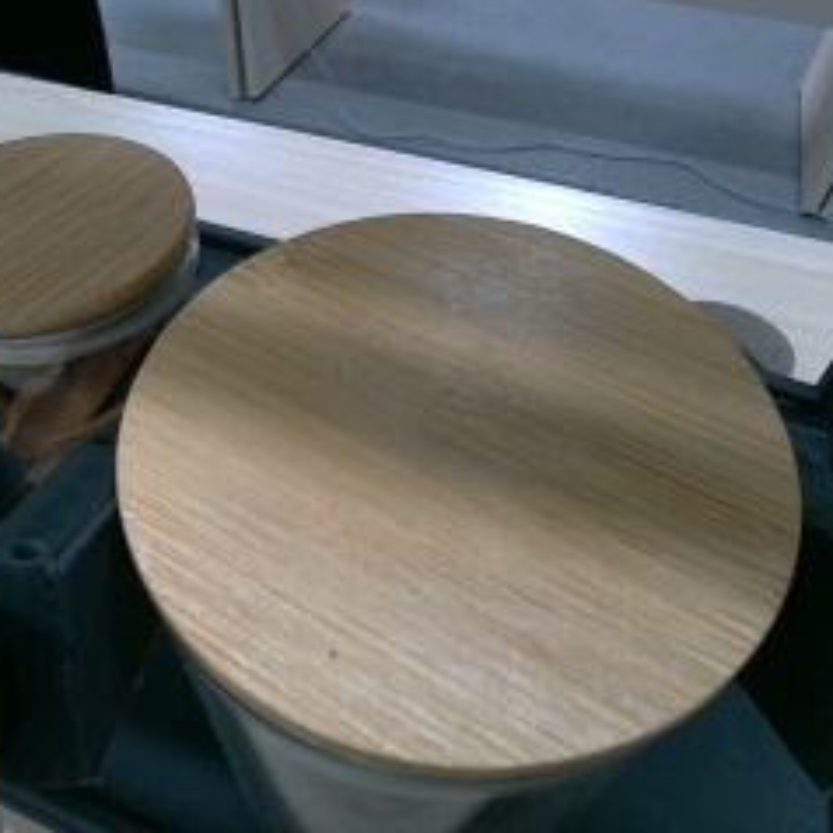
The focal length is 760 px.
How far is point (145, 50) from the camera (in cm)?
182.4
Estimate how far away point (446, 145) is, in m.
1.622
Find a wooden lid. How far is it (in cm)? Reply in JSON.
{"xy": [460, 481], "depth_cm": 6.4}
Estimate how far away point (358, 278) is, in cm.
7.8
